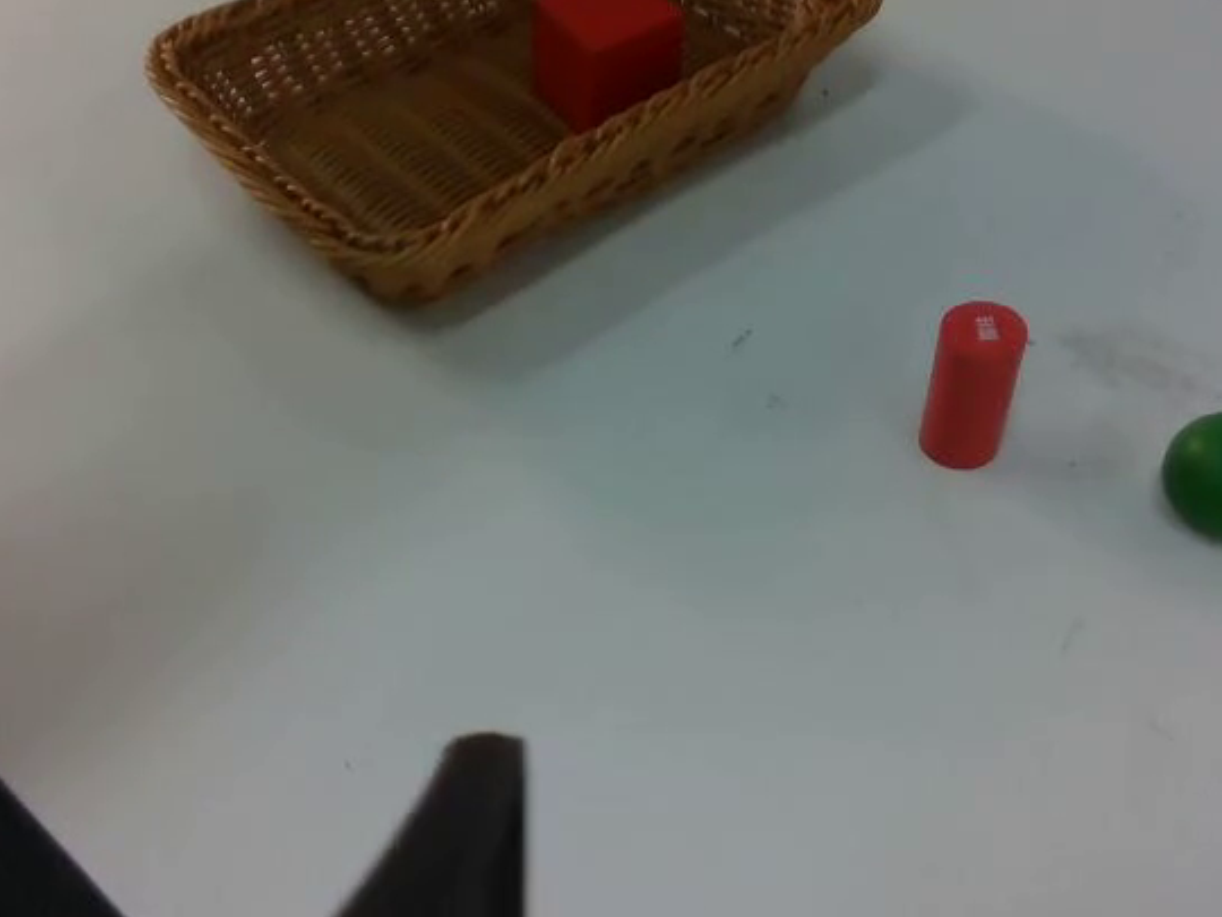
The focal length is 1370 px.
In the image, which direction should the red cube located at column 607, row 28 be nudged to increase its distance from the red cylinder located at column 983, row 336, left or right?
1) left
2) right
1

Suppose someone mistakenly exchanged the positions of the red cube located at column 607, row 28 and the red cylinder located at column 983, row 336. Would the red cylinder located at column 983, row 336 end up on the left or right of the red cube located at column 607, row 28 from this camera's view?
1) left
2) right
1

